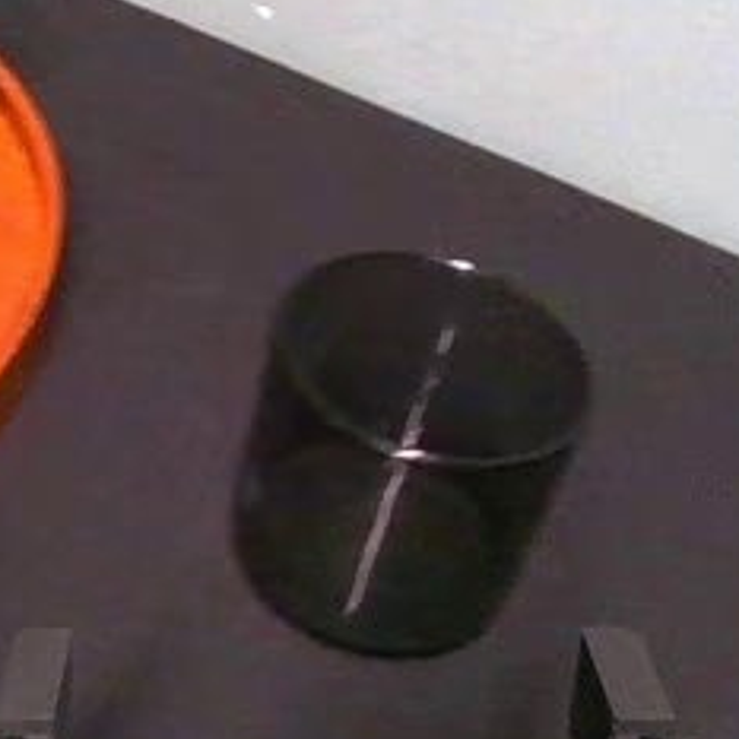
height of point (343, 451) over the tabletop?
Around 5.2 cm.

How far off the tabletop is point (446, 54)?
Around 2.4 cm.

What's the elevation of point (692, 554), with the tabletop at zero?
Around 0.0 cm.

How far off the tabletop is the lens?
Around 20.9 cm.

